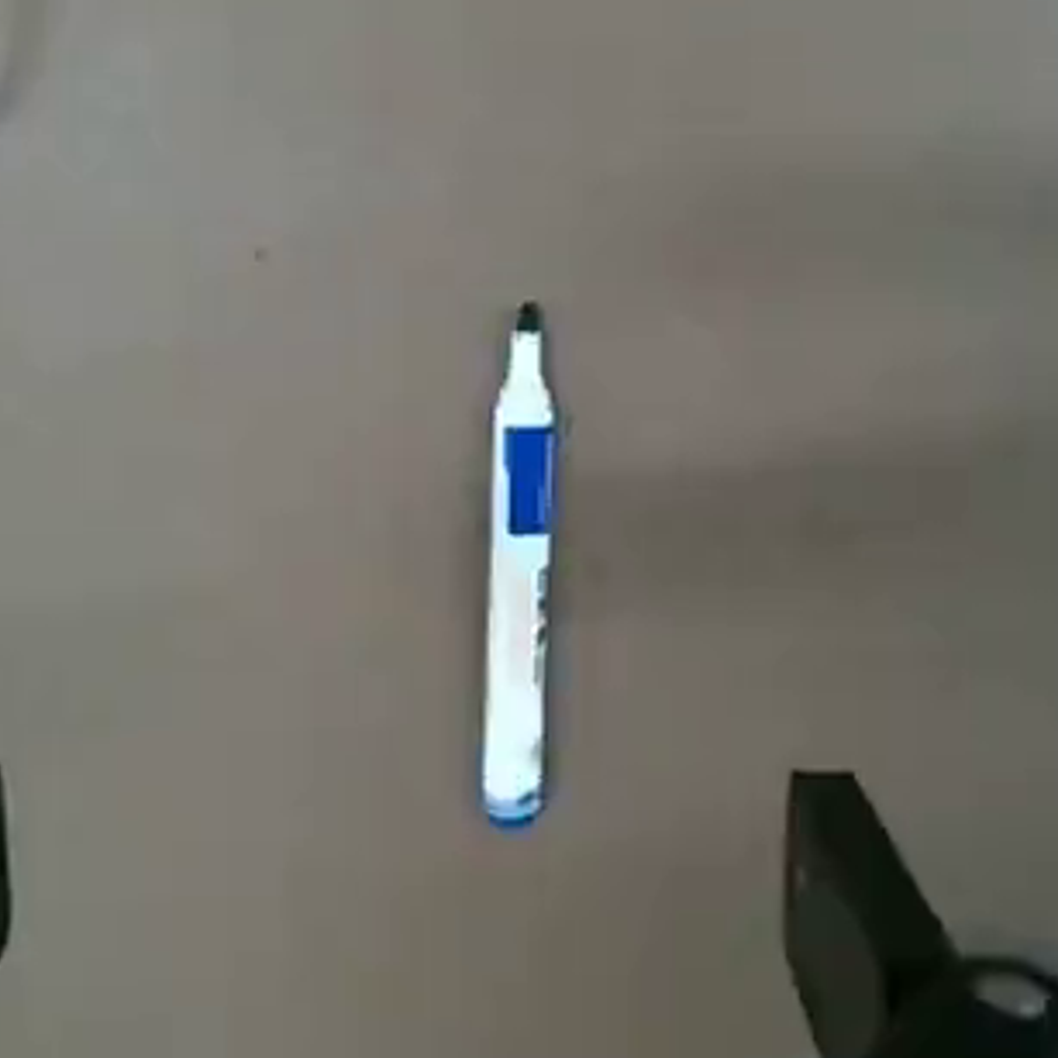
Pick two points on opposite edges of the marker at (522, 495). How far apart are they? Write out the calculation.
Real span ≈ 13.9 cm
Opposite edges: (511, 825), (529, 305)
Span in the image = √((529 - 511)² + (825 - 305)²) = 520 px
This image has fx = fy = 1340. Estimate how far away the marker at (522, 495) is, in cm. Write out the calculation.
Distance = focal length · real span / span in the image = 1340 · 13.9 / 520 = 35.8 cm
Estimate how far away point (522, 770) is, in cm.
35.1
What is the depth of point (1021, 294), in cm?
33.9
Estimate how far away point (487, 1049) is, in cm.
36.7
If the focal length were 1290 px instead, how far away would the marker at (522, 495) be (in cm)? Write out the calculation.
Distance = focal length · real span / span in the image = 1290 · 13.9 / 520 = 34.5 cm
